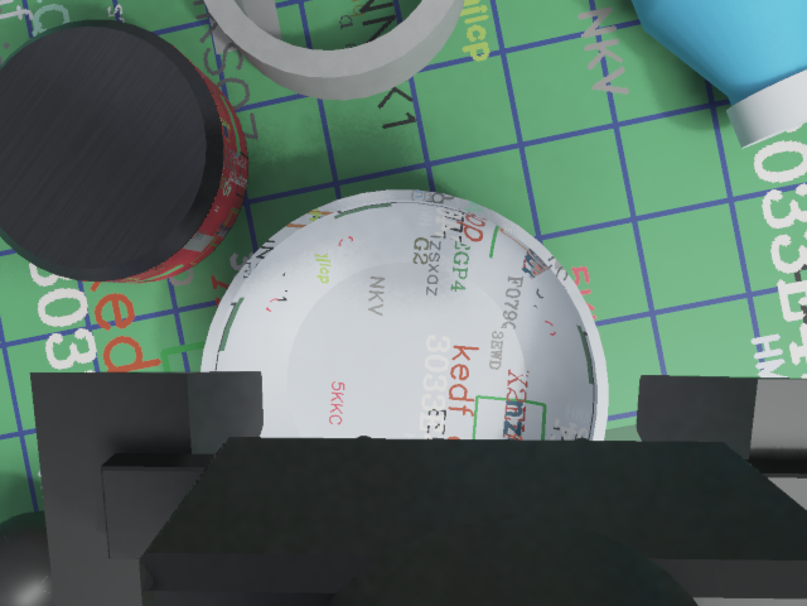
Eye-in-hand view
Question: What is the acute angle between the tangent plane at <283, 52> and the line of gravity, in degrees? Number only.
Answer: 90

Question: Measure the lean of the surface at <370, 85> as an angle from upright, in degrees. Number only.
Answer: 0

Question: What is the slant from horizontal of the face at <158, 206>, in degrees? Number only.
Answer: 0

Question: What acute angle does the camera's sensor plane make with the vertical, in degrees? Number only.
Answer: 87

